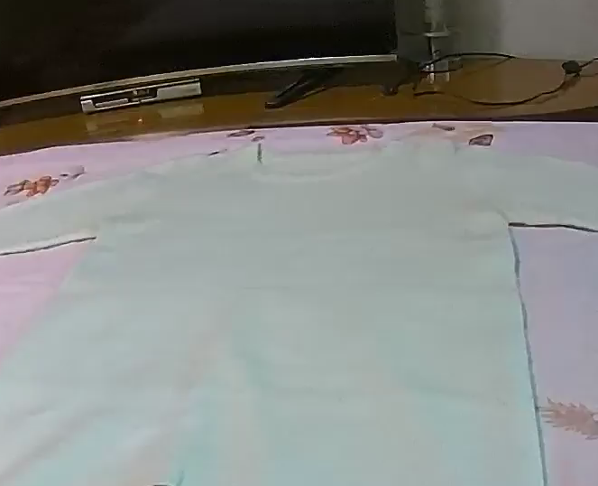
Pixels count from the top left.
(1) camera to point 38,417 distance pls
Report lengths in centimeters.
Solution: 38.8 cm
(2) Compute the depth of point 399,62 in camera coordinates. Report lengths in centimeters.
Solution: 132.9 cm
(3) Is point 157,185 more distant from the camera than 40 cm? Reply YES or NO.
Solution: YES
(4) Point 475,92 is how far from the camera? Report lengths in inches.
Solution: 46.2 in
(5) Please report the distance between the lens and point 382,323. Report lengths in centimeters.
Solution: 43.1 cm
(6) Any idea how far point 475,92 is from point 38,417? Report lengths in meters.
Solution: 0.995 m
